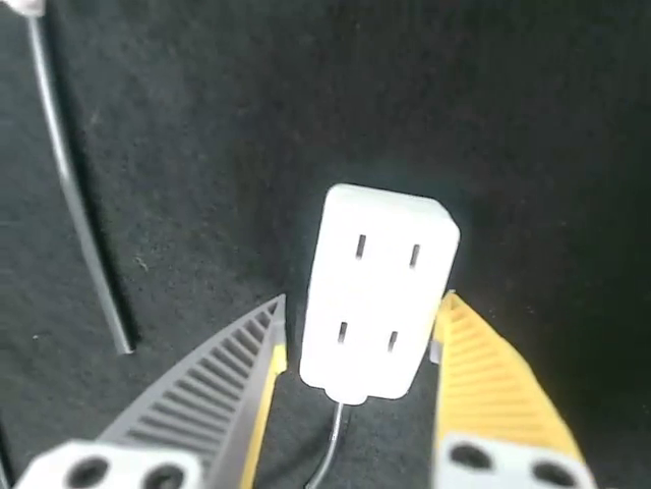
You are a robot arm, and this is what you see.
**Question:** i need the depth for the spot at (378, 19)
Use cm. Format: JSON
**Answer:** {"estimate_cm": 10.2}

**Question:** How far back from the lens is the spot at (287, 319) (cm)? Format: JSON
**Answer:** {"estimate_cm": 13.0}

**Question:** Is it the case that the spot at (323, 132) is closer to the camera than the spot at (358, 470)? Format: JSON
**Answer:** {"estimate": true}

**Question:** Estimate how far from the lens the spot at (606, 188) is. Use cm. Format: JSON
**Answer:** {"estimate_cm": 11.1}

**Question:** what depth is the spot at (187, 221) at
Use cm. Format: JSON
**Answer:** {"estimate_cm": 12.1}

